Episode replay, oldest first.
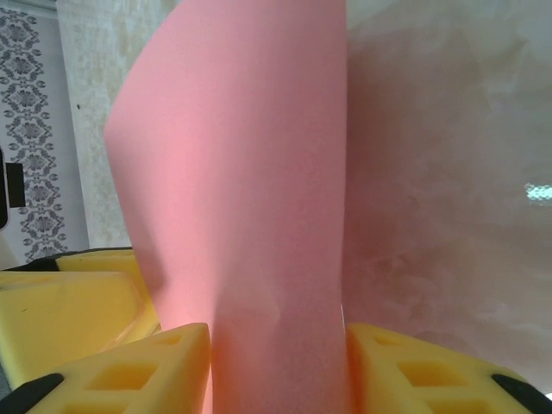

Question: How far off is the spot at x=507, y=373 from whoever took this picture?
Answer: 64 mm

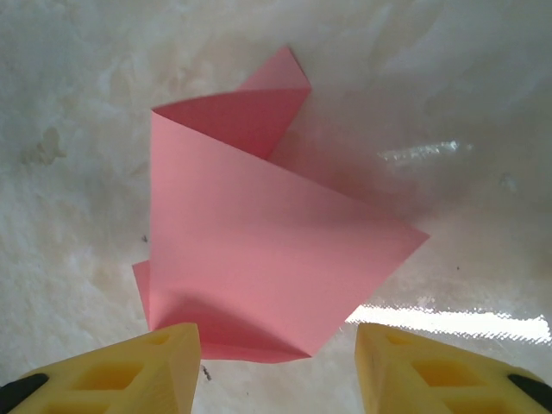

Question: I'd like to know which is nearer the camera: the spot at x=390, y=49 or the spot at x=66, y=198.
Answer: the spot at x=390, y=49

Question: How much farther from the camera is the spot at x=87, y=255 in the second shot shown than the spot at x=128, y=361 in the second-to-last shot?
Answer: 199 mm

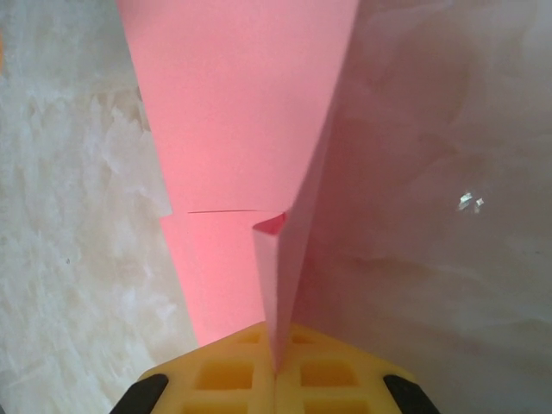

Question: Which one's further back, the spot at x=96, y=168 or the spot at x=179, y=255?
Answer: the spot at x=96, y=168

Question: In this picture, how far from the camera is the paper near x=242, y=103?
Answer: 118 mm

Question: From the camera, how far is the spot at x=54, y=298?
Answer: 219 mm

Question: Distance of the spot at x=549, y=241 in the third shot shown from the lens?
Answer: 70 mm

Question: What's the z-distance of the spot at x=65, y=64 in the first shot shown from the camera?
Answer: 603 mm

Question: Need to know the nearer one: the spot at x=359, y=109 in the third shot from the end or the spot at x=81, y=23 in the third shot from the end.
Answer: the spot at x=359, y=109 in the third shot from the end

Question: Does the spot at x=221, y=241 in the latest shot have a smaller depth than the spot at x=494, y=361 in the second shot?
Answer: no

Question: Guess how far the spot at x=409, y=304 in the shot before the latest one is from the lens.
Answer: 140 mm

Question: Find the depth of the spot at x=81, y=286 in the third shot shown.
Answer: 196 mm

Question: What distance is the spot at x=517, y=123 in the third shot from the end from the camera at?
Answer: 108 mm

